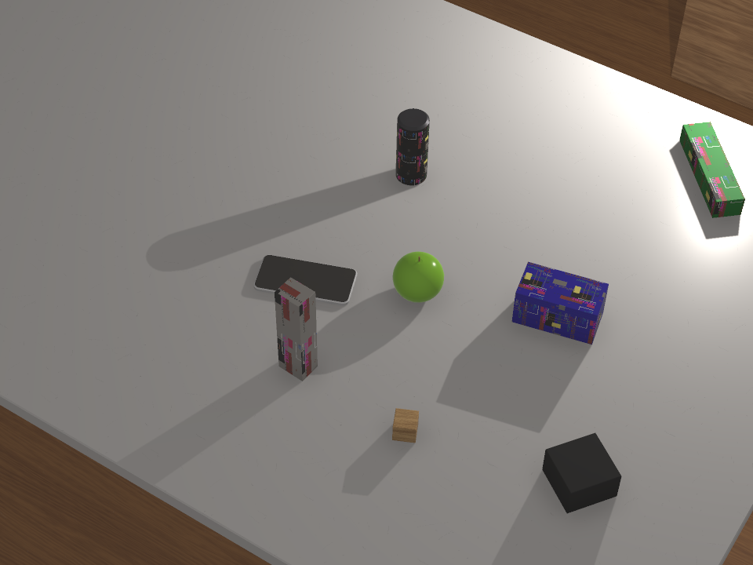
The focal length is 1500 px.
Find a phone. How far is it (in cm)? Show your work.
Position in the image: (309, 274)
Edges: (258, 271), (353, 288)
Size in pixels = √((353 - 258)² + (288 - 271)²) = 97 px
Real size ≈ 15.5 cm
Distance = focal length × real size / size in pixels = 1500 × 15.5 / 97 = 239.7 cm
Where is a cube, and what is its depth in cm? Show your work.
Position in the image: (405, 425)
Edges: (403, 441), (407, 410)
Size in pixels = √((407 - 403)² + (441 - 410)²) = 31 px
Real size ≈ 4.6 cm
Distance = focal length × real size / size in pixels = 1500 × 4.6 / 31 = 222.6 cm
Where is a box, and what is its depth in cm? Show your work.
Position in the image: (559, 303)
Edges: (516, 290), (602, 314)
Size in pixels = √((602 - 516)² + (314 - 290)²) = 89 px
Real size ≈ 13.5 cm
Distance = focal length × real size / size in pixels = 1500 × 13.5 / 89 = 227.5 cm
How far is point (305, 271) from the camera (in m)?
2.392
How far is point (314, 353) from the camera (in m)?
2.246
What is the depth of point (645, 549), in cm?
207.4
